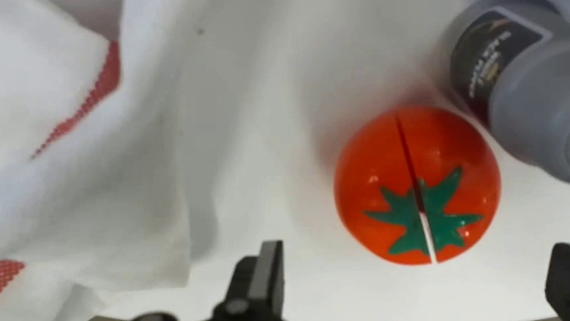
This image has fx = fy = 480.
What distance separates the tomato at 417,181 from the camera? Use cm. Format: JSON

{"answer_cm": 16.0}

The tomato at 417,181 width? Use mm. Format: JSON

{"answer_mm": 58}

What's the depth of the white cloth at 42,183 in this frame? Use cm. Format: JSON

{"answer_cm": 10.6}

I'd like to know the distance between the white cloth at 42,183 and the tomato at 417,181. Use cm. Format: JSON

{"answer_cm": 10.7}

